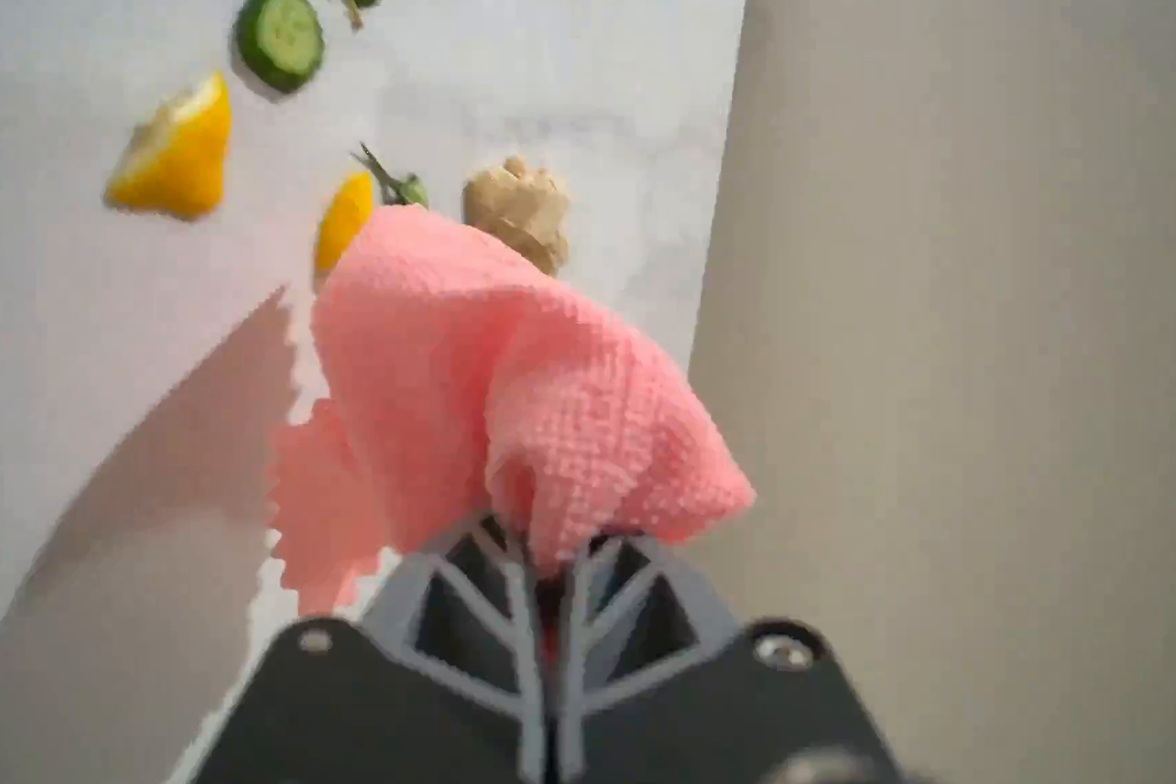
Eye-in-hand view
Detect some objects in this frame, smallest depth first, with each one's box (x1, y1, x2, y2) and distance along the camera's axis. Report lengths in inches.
1. yellow lemon wedge: [106, 72, 232, 219], 5.7 in
2. yellow lemon wedge: [315, 170, 375, 281], 8.3 in
3. beige crumpled food scrap: [463, 156, 571, 275], 11.4 in

